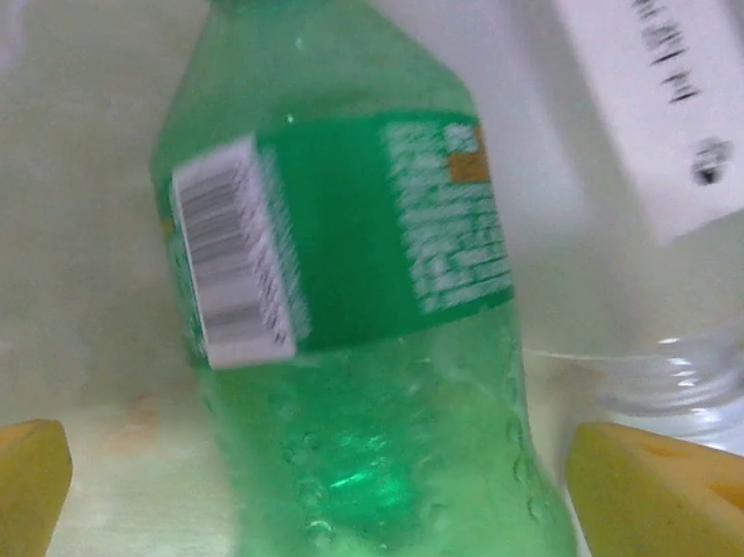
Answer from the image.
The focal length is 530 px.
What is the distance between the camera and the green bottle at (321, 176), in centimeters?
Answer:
7.3 centimeters
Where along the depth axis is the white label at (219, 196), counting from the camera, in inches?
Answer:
3.1 inches
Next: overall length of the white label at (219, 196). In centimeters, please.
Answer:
3.1 centimeters
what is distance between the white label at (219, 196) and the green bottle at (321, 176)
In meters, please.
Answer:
0.016 meters
